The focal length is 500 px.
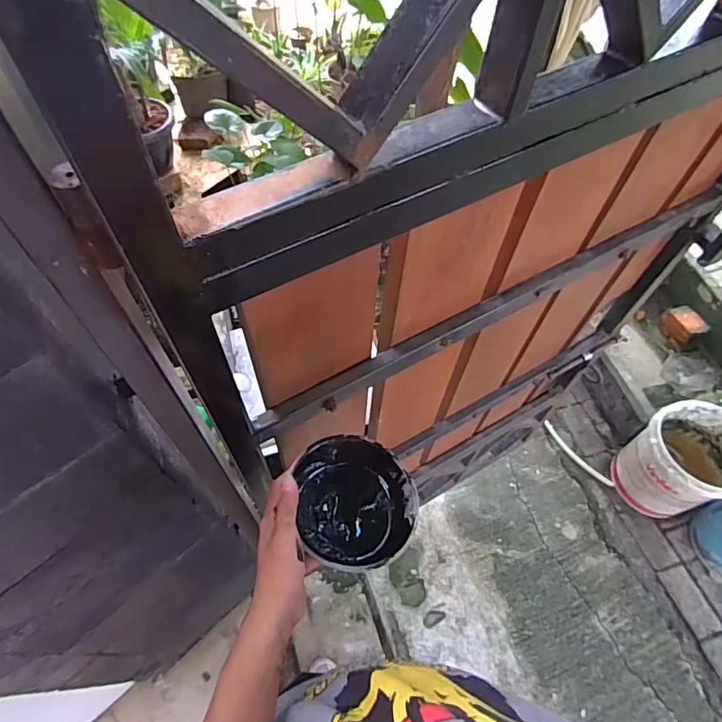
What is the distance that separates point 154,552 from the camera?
79.2cm

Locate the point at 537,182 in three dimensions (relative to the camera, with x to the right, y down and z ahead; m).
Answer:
(0.179, -0.183, 0.513)

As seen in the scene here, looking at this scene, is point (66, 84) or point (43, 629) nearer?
point (66, 84)

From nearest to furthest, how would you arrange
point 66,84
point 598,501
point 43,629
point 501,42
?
point 66,84
point 501,42
point 43,629
point 598,501

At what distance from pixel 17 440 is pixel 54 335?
0.332 feet

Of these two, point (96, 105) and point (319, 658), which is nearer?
point (96, 105)

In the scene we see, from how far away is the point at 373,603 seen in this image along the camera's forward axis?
1510mm

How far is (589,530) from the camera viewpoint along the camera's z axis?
1.817 metres

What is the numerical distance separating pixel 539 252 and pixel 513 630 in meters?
1.351

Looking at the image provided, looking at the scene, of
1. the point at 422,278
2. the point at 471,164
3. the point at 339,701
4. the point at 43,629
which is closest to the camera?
the point at 471,164

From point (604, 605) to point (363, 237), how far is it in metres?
1.717

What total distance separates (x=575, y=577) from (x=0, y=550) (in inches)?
66.34

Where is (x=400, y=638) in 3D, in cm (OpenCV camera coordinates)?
(11.0, 80.0, 147.6)

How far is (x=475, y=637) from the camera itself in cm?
151.6

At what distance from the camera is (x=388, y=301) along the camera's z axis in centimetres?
57.6

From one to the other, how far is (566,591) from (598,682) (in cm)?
24.6

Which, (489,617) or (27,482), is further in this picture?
(489,617)

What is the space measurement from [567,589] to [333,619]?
77.2 centimetres

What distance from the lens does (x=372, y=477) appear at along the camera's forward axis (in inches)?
23.20

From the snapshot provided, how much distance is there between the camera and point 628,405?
1.951m

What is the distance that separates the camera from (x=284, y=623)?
1.543ft

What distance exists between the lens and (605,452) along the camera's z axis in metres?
2.018

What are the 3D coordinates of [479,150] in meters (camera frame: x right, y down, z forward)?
(0.092, -0.165, 0.391)
